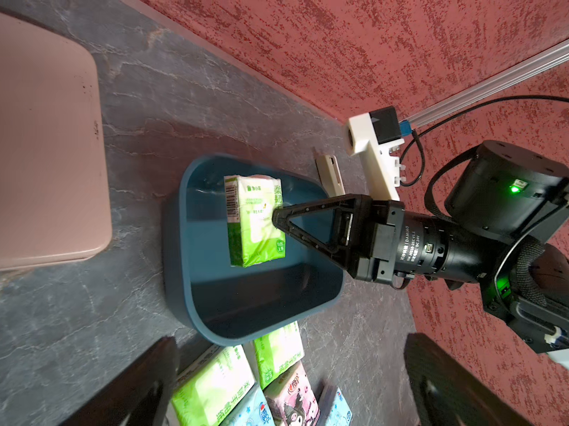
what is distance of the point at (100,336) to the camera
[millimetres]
190
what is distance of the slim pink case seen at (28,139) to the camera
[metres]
0.164
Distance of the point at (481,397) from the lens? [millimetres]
61
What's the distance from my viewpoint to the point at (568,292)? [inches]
7.1
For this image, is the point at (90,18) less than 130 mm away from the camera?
no
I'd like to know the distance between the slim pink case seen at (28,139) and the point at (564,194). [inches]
14.6
